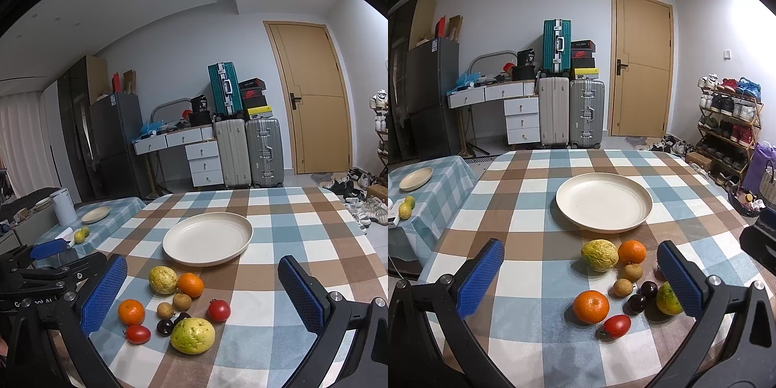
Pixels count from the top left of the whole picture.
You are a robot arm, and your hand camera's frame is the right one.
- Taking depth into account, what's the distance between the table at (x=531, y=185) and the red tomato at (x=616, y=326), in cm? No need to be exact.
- approx 37 centimetres
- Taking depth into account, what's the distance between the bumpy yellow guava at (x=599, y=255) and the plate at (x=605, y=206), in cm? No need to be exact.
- approx 16 centimetres
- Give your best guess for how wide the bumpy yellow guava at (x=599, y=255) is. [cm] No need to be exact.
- Around 4 centimetres across.
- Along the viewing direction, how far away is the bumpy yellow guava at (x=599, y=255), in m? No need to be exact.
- 0.23 metres.
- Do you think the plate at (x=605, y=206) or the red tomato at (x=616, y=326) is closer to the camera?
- The red tomato sits closer.
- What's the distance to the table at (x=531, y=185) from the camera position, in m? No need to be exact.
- Approximately 0.45 metres.
